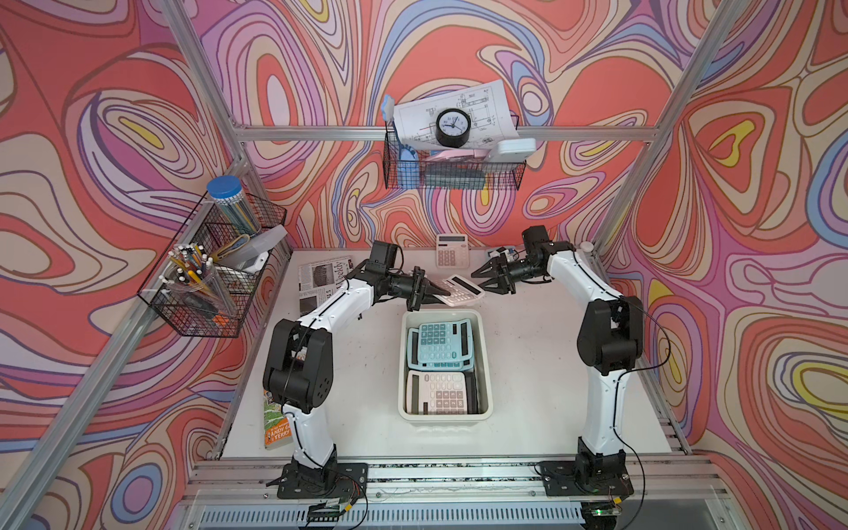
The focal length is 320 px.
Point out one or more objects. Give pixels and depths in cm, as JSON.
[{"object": "pink calculator behind box", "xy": [427, 391], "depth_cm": 79.8}, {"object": "black calculator", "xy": [471, 383], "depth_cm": 81.3}, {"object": "black round clock", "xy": [453, 124], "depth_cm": 79.9}, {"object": "blue lid pencil jar", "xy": [226, 190], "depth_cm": 70.2}, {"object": "white plastic storage box", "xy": [444, 378], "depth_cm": 82.0}, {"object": "white paper drawing sheet", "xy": [487, 107], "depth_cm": 84.4}]
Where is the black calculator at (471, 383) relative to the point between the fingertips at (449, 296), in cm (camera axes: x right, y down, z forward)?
5.5, 21.9, 0.0
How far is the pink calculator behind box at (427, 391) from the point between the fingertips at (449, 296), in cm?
24.1
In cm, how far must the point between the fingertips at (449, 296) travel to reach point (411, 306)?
10.4
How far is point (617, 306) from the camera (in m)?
0.60
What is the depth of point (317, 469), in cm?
63.2
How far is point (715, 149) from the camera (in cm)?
75.4
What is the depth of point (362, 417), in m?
0.86
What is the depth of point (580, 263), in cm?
68.3
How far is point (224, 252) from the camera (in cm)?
72.7
